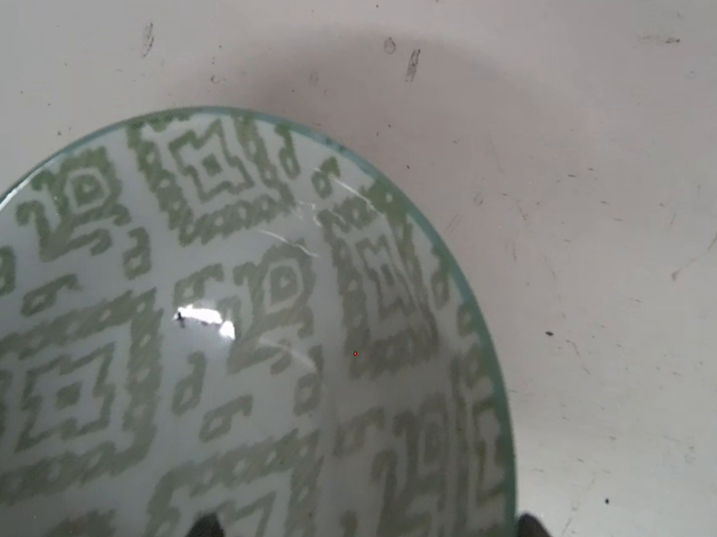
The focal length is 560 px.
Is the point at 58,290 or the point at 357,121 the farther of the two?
the point at 357,121

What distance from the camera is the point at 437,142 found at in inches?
7.43

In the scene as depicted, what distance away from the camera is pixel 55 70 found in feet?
0.670

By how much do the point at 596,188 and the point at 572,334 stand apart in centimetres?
4.5

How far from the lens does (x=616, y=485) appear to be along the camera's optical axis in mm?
175

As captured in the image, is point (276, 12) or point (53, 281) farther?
point (276, 12)

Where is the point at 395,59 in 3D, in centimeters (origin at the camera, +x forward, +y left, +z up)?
(19.3, -1.3, 7.0)

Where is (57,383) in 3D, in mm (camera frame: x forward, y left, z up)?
(135, 71, -25)

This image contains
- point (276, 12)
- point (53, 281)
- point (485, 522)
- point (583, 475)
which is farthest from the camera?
point (276, 12)

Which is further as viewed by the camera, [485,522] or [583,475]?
[583,475]

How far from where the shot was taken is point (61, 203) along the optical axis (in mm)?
120

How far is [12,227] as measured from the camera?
0.119 meters

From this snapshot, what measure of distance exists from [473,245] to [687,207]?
69 millimetres

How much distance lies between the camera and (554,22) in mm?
188

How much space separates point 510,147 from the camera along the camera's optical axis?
0.186 m

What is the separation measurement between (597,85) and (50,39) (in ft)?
0.655

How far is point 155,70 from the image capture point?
201 millimetres

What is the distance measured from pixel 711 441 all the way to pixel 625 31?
12.7 cm

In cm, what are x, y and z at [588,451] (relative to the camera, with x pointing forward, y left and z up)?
(17.7, -7.1, -5.2)

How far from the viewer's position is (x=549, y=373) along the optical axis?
18.0 cm

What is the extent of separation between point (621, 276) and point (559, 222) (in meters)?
0.025

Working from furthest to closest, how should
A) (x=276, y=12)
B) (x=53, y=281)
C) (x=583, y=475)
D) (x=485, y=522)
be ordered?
(x=276, y=12) → (x=583, y=475) → (x=53, y=281) → (x=485, y=522)

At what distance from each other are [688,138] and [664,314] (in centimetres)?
5.5
